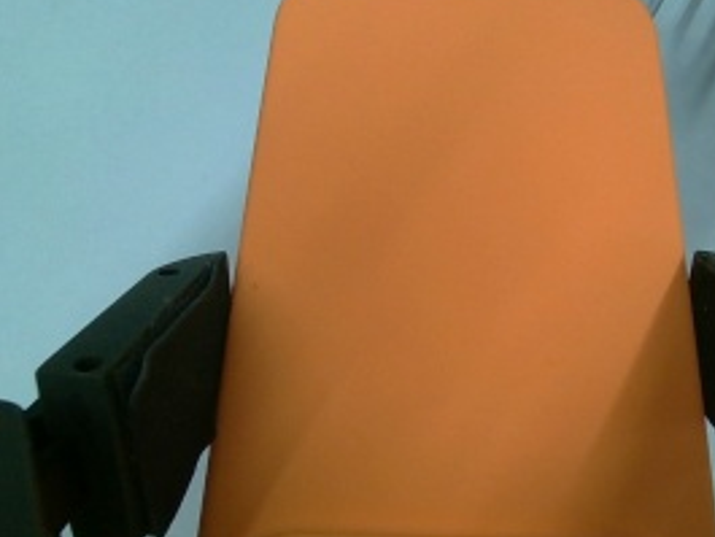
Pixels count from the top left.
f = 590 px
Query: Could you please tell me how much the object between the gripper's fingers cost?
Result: Sorry, I can't tell its price from the photo.
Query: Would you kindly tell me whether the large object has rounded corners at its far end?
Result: Yes, it does.
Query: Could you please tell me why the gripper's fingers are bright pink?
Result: They're actually black or very dark.
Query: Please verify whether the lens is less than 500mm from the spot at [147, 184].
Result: yes
